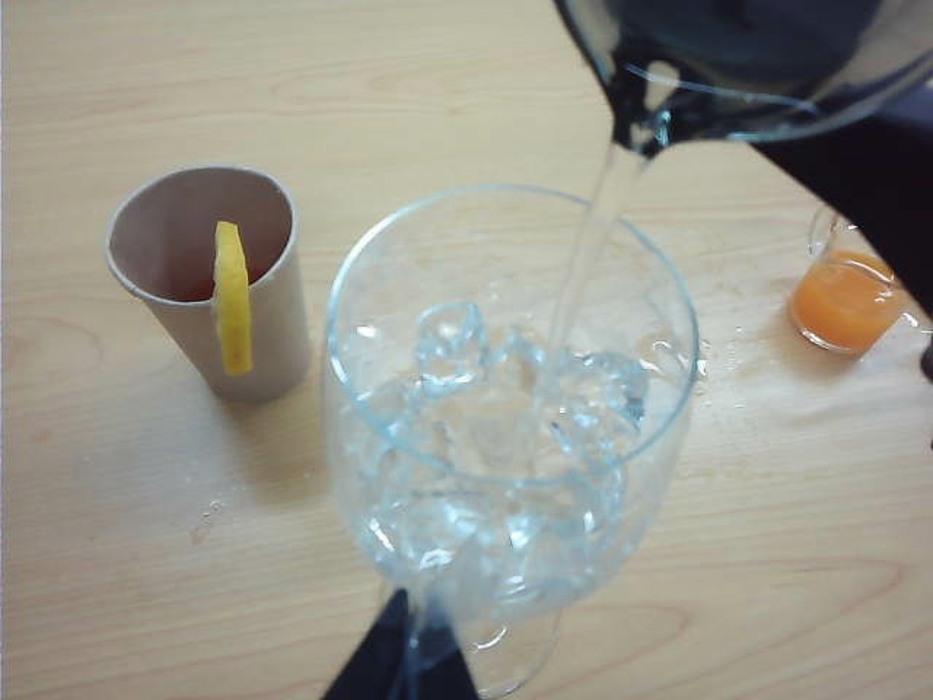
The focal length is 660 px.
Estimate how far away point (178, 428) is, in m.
0.317
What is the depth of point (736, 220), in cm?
41.2
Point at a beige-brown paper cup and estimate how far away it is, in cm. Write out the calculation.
Position in the image: (161, 236)
Endpoints: (194, 167), (218, 394)
Size in the image = sqrt((218 - 194)^2 + (394 - 167)^2) = 228 px
Actual size: about 10.4 cm
Distance = focal length * actual size / size in the image = 660 * 10.4 / 228 = 30.1 cm
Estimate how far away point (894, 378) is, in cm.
35.1
